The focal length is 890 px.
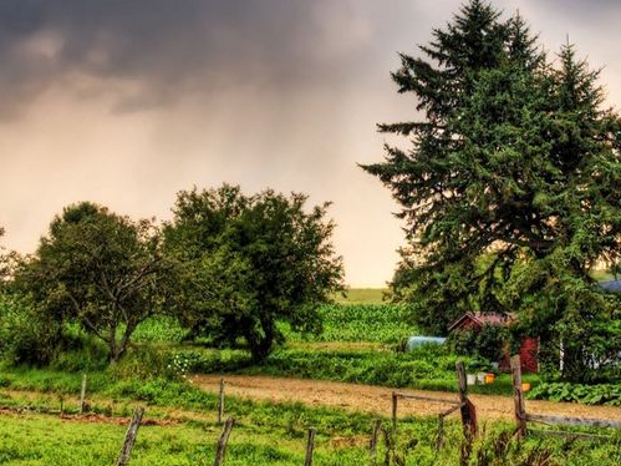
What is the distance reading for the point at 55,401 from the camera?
29.5 metres

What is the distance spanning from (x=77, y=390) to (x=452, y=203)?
66.2 feet

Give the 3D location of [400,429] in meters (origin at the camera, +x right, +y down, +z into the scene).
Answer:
(2.39, 5.27, 23.69)

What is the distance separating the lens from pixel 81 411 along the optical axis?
2734 cm

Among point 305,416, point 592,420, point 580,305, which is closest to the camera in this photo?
point 592,420

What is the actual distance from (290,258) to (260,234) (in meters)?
1.92

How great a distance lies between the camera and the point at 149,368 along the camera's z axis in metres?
34.9

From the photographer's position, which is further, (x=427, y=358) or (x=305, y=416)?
(x=427, y=358)

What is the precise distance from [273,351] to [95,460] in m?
33.3

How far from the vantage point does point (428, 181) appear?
157ft

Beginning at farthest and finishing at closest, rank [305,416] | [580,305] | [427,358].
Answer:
1. [427,358]
2. [580,305]
3. [305,416]

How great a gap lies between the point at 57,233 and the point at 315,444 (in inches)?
824

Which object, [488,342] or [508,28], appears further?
[508,28]

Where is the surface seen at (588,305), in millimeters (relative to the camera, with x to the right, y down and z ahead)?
(11287, 3006, 36568)

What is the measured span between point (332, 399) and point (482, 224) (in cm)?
1462

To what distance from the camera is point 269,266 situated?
145 feet

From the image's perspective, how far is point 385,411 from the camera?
94.0 ft

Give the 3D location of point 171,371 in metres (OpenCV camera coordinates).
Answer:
(-5.47, 5.45, 34.47)

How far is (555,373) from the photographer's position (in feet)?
129

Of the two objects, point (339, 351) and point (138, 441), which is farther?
point (339, 351)

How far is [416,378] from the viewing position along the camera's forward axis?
1478 inches

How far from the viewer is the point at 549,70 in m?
43.9

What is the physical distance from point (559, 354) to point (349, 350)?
1534cm
